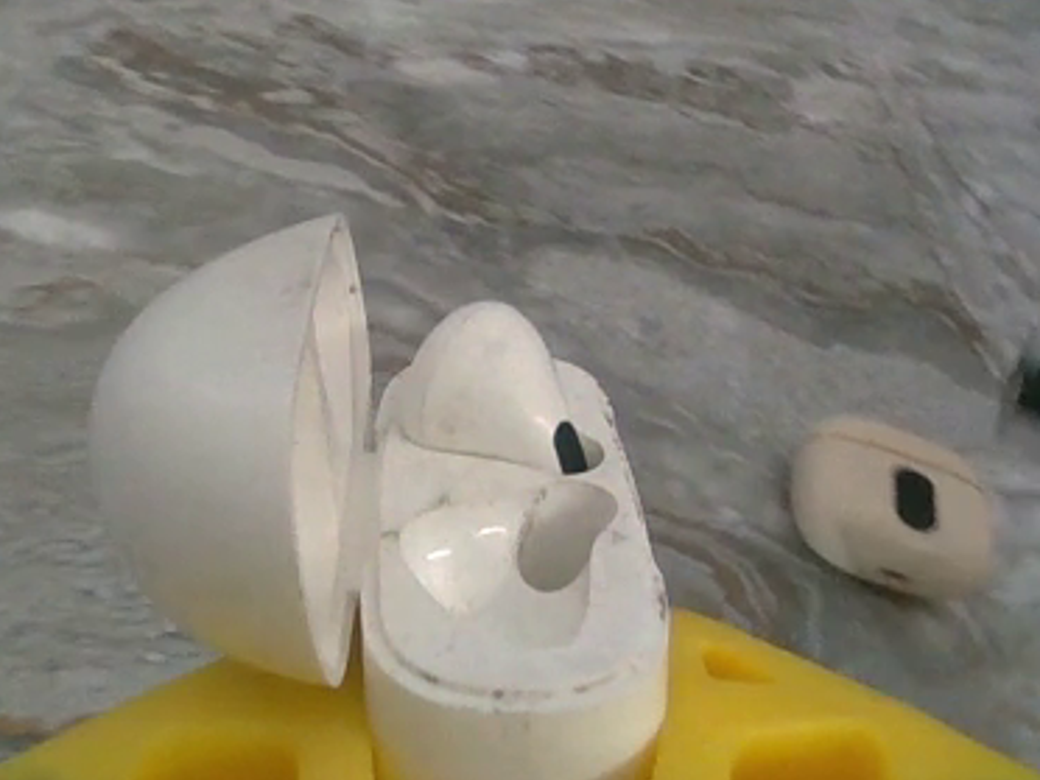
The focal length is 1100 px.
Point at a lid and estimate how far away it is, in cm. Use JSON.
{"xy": [233, 398], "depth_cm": 6.6}
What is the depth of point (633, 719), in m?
0.065
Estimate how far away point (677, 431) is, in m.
0.312
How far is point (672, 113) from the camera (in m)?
0.429
